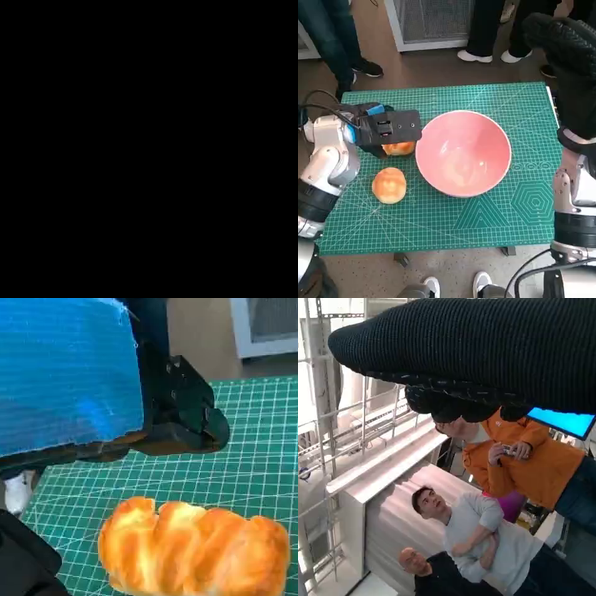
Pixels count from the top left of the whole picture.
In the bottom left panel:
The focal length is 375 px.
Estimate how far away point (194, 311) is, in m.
1.70
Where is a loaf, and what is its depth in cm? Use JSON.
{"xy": [196, 558], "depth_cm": 19.7}
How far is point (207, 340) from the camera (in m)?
1.54
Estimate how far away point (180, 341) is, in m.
1.60
